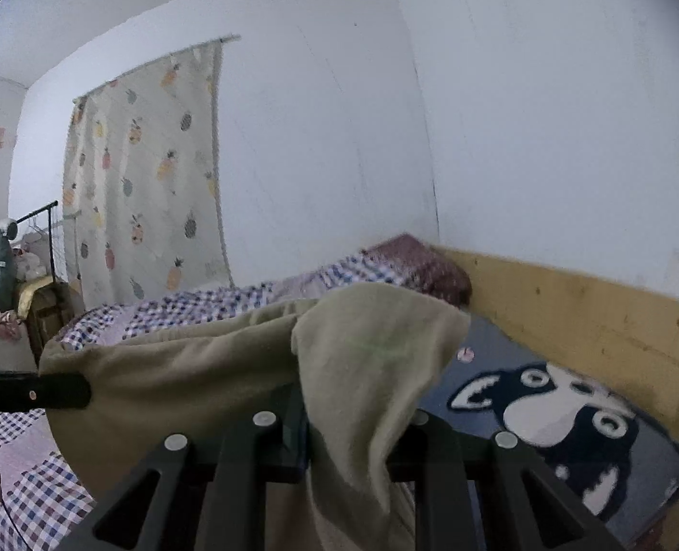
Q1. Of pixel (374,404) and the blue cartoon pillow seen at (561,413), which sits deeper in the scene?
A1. The blue cartoon pillow seen at (561,413), I'd say.

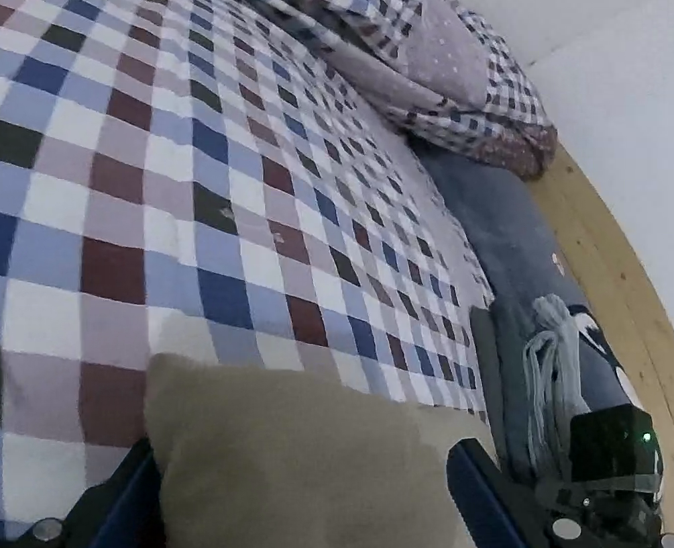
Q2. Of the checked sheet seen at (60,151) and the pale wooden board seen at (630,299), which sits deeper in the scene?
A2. The pale wooden board, I'd say.

